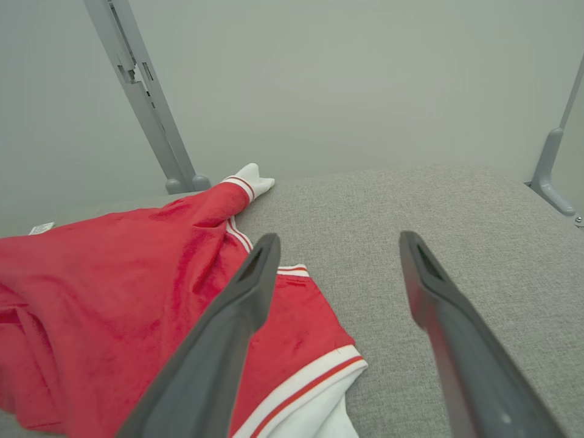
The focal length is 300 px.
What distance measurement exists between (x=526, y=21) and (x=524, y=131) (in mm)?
262

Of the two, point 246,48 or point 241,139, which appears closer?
point 246,48

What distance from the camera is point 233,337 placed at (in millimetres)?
74

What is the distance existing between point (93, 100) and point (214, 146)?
26.1cm

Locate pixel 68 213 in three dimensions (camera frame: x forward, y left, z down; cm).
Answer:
(46.1, 31.9, -0.7)

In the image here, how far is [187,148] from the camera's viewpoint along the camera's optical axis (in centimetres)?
74.6

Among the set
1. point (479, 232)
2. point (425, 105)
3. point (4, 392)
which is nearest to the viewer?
point (4, 392)

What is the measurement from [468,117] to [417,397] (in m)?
0.721

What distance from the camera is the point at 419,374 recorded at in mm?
189

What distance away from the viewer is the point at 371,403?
0.596 ft

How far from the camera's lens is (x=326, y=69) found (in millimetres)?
634

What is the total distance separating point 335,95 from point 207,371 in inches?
27.06

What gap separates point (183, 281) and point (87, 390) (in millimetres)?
90

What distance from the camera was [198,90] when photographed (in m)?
0.667

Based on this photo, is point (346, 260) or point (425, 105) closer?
point (346, 260)

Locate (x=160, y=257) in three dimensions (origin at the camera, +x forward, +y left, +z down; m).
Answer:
(0.319, 0.131, 0.039)

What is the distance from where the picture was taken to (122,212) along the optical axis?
41.1cm

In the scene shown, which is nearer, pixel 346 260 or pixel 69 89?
pixel 346 260

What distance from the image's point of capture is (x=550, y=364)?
177mm

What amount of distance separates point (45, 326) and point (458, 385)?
0.947ft

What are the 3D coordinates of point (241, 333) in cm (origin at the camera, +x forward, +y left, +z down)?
(7.8, 1.2, 2.9)

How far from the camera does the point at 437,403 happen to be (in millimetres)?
174

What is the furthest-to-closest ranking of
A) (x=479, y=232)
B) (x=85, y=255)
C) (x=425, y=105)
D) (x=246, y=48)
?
1. (x=425, y=105)
2. (x=246, y=48)
3. (x=85, y=255)
4. (x=479, y=232)
